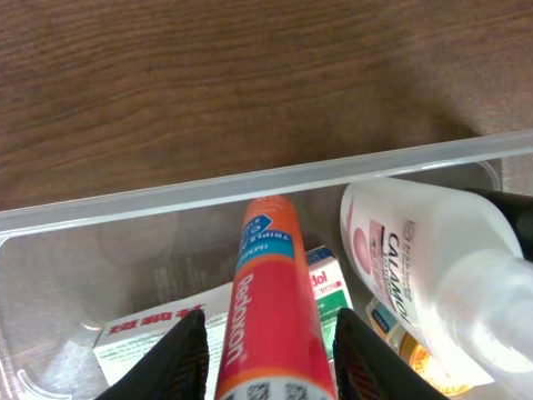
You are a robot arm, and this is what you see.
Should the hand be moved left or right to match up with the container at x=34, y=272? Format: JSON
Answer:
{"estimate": "left"}
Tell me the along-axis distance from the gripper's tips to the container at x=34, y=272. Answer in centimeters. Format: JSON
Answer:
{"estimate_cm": 8.2}
